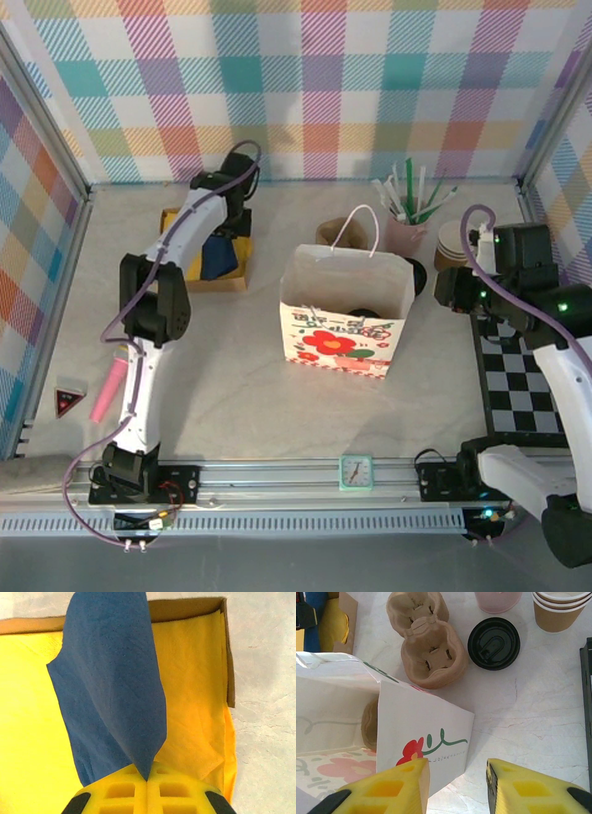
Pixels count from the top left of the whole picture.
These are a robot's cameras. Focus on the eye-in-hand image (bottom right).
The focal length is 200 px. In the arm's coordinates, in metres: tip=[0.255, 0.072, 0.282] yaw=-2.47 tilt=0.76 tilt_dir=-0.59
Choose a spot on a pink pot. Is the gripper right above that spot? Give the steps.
Pink pot: pixel (494, 592)
Going straight down, the gripper lands at: (501, 751)
Error right in the picture ≈ 0.013 m (as if seen from straight overhead; perspective puts the point's pixel left of the landing spot)
Error up in the picture ≈ 0.266 m
Picture right, in the arm's axes = (cos(yaw), sin(yaw)) = (cos(-2.47), sin(-2.47)) = (-0.783, -0.622)
Picture up, in the arm's axes = (-sin(yaw), cos(yaw)) = (0.622, -0.783)
Move = error right × picture right + error up × picture up = 0.013 × (-0.783, -0.622) + 0.266 × (0.622, -0.783) = (0.155, -0.216) m
New position = tip + move = (0.255, 0.072) + (0.155, -0.216) = (0.410, -0.144) m
Distance to move = √(0.155² + (-0.216)²) = 0.266 m
Lined up (within 0.02 m)? 0.266 ≥ 0.02, so no
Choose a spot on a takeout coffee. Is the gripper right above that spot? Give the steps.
Takeout coffee: pixel (493, 643)
Going straight down, the gripper lands at: (501, 751)
Error right in the picture ≈ 0.003 m
Error up in the picture ≈ 0.190 m
Picture right, in the arm's axes = (cos(yaw), sin(yaw)) = (cos(-2.47), sin(-2.47)) = (-0.783, -0.622)
Picture up, in the arm's axes = (-sin(yaw), cos(yaw)) = (0.622, -0.783)
Move = error right × picture right + error up × picture up = 0.003 × (-0.783, -0.622) + 0.190 × (0.622, -0.783) = (0.116, -0.151) m
New position = tip + move = (0.255, 0.072) + (0.116, -0.151) = (0.371, -0.079) m
Distance to move = √(0.116² + (-0.151)²) = 0.190 m
Lined up (within 0.02 m)? 0.190 ≥ 0.02, so no
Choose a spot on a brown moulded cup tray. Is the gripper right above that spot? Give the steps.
Brown moulded cup tray: pixel (424, 632)
Going straight down, the gripper lands at: (501, 751)
Error right in the picture ≈ -0.113 m
Error up in the picture ≈ 0.203 m
Picture right, in the arm's axes = (cos(yaw), sin(yaw)) = (cos(-2.47), sin(-2.47)) = (-0.783, -0.622)
Picture up, in the arm's axes = (-sin(yaw), cos(yaw)) = (0.622, -0.783)
Move = error right × picture right + error up × picture up = -0.113 × (-0.783, -0.622) + 0.203 × (0.622, -0.783) = (0.215, -0.089) m
New position = tip + move = (0.255, 0.072) + (0.215, -0.089) = (0.470, -0.017) m
Distance to move = √(0.215² + (-0.089)²) = 0.233 m
Lined up (within 0.02 m)? 0.233 ≥ 0.02, so no
